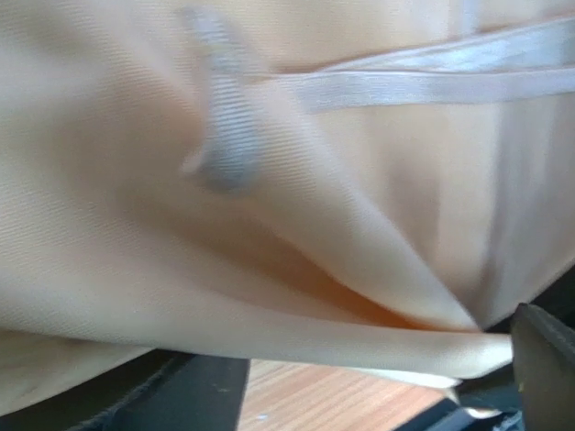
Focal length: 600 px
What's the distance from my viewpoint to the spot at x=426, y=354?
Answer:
Around 6.7 inches
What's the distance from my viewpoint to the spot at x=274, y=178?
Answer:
Around 5.4 inches
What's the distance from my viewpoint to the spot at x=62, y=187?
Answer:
Around 4.8 inches
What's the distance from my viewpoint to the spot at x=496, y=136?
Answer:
Around 7.3 inches
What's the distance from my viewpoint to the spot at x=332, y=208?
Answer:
Around 5.7 inches
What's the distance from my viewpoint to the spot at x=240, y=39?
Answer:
Around 5.2 inches
